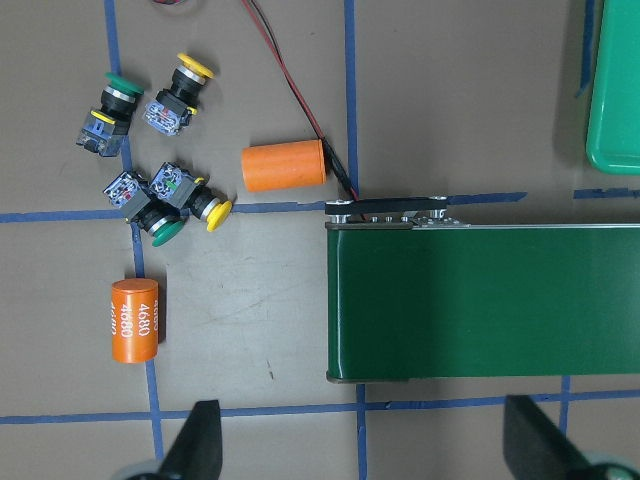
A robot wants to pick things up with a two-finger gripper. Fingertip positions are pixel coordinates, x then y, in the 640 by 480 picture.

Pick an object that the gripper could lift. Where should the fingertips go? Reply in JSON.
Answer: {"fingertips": [[106, 319], [175, 312]]}

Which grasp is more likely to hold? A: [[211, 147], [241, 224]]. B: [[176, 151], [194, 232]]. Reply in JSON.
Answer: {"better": "B", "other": "slips"}

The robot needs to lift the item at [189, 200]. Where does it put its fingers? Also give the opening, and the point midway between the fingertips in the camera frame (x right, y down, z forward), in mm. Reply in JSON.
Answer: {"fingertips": [[159, 158], [186, 239]], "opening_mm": 90, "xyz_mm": [-159, -45, 493]}

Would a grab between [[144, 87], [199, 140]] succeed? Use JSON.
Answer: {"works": false, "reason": "blocked"}

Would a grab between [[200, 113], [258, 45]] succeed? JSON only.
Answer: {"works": false, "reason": "finger_hits_object"}

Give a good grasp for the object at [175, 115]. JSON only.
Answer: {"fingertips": [[160, 81], [207, 118]]}

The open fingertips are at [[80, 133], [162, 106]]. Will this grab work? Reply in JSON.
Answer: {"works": false, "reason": "slips"}

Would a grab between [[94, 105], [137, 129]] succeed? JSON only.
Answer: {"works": true}

